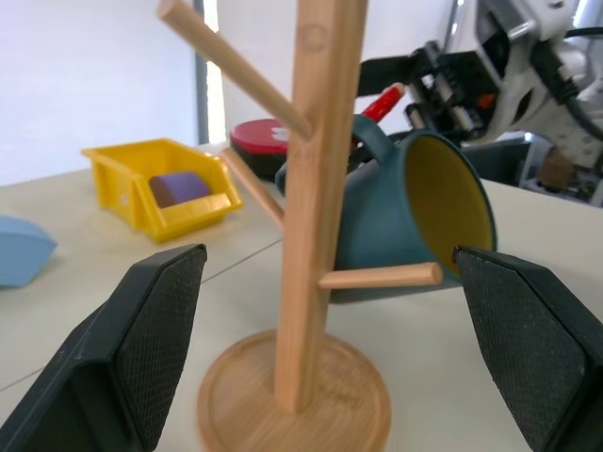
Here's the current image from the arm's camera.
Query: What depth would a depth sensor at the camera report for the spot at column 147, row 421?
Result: 0.066 metres
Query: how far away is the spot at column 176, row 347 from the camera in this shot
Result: 0.079 metres
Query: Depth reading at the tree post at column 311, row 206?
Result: 0.171 metres
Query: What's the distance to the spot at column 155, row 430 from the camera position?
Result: 0.069 metres
